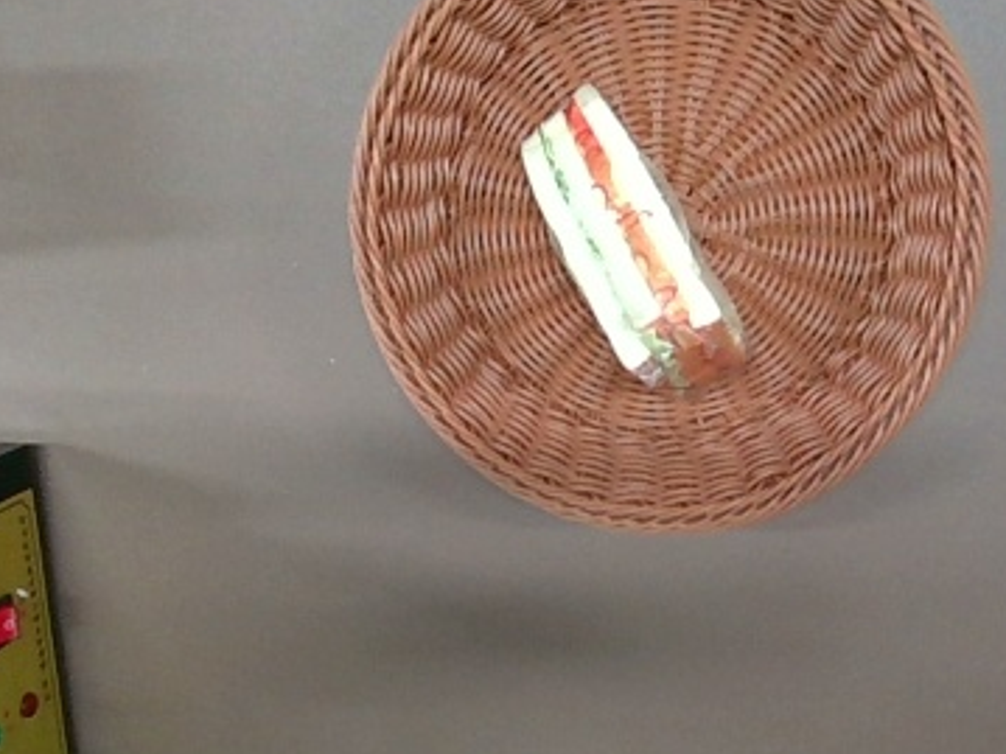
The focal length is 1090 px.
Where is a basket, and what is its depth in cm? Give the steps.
Pixel: (763, 51)
Endpoints: (351, 201), (987, 201)
Size in the image = 987 - 351 = 636 px
Actual size ≈ 29.2 cm
Distance = focal length · actual size / size in the image = 1090 · 29.2 / 636 = 50.0 cm
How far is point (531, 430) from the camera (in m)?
0.56
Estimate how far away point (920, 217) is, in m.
0.52
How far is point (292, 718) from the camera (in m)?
0.65
